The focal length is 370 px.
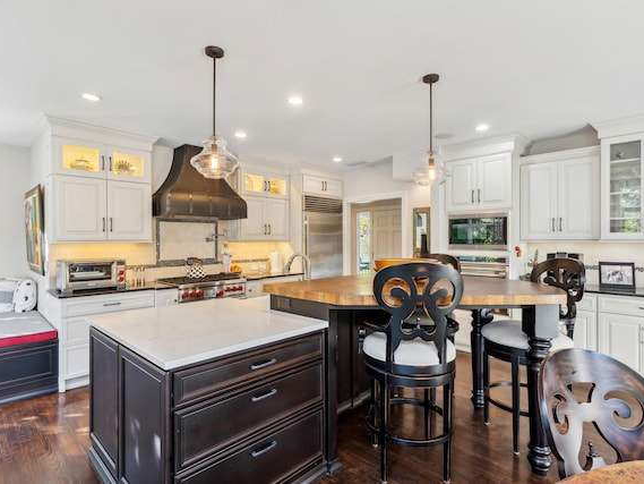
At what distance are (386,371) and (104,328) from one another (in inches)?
61.9

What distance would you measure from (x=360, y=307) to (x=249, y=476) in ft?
3.23

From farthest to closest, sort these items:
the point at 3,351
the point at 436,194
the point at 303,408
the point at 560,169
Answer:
the point at 436,194
the point at 560,169
the point at 3,351
the point at 303,408

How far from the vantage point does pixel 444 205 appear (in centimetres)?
466

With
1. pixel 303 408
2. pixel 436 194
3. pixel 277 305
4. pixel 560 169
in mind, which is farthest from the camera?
pixel 436 194

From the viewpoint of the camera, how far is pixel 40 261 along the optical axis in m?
3.95

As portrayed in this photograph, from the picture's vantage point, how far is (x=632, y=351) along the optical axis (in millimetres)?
3387

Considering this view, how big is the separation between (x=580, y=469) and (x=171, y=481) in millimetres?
1450

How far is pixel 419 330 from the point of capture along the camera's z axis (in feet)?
6.46

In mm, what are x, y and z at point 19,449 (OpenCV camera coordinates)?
(-2030, 1391, 2453)

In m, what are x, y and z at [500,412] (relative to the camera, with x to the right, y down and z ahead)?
(1.45, 1.38, 2.98)

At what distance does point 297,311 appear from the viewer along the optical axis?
7.66 ft

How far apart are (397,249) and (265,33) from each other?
13.4 ft

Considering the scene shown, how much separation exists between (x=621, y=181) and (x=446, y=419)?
126 inches

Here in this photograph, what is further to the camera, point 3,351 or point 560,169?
point 560,169

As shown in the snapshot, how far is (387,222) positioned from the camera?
19.0 ft

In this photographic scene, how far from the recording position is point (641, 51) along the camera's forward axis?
2.31 meters

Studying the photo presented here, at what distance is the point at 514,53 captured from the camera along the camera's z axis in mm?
2342

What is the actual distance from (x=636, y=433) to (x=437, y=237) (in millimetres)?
3697

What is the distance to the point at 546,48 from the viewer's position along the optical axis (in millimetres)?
2265

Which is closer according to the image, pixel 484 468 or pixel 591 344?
pixel 484 468

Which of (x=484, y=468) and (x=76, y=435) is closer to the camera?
(x=484, y=468)

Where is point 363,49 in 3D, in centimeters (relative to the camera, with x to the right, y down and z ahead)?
(26, -120, 229)
